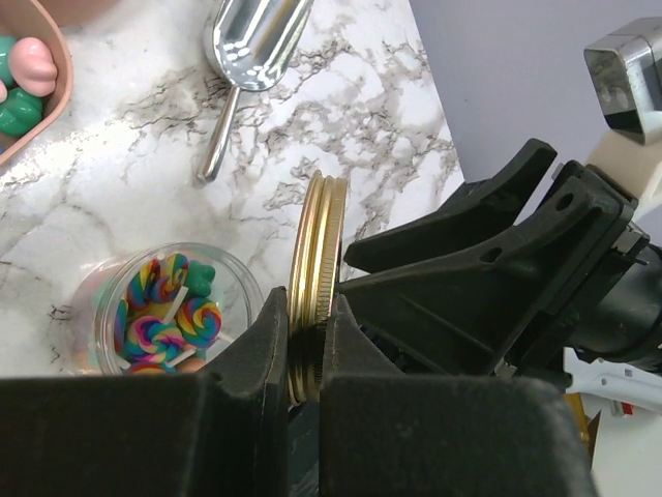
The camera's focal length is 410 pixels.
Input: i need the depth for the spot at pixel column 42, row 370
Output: 19.9 cm
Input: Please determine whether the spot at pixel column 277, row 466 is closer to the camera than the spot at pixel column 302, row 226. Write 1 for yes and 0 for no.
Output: 1
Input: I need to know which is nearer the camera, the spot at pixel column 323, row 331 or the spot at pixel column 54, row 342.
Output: The spot at pixel column 323, row 331
